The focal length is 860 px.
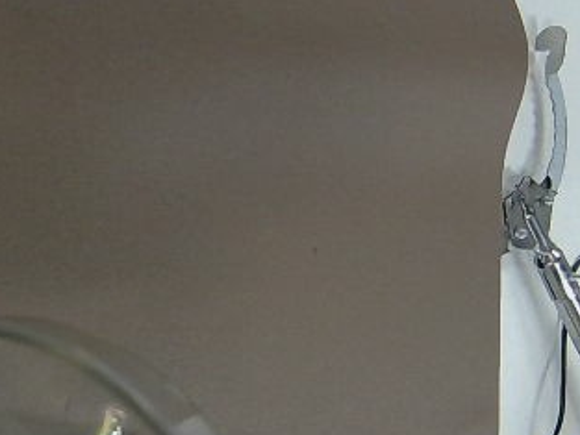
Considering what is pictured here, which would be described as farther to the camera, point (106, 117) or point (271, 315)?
point (271, 315)

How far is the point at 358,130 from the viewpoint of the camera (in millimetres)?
317

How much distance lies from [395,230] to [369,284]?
0.024 m

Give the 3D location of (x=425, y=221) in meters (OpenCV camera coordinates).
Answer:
(0.053, 0.001, 0.348)

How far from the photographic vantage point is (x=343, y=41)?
0.310 metres

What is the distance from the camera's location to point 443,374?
35.9 cm

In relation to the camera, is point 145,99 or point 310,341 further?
point 310,341

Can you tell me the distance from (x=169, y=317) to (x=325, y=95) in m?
0.099

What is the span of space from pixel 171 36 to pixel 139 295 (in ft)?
0.257

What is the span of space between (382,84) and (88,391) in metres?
0.165

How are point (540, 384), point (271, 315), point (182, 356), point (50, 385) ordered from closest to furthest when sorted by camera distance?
1. point (50, 385)
2. point (182, 356)
3. point (271, 315)
4. point (540, 384)

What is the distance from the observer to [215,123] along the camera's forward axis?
0.886 feet

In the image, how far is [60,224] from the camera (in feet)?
0.762

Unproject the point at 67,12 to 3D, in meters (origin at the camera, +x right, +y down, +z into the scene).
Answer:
(-0.061, -0.057, 0.231)

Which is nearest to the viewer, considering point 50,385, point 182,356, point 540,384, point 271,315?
point 50,385

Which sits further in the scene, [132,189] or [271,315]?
[271,315]

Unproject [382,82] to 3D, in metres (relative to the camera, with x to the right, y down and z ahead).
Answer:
(0.034, -0.051, 0.326)

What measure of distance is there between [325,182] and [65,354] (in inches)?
4.77

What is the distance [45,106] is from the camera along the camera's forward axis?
0.227m

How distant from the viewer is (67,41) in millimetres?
231

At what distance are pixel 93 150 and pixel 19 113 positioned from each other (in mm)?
25

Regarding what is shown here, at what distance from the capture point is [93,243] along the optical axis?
0.240m

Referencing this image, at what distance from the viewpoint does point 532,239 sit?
0.578 metres
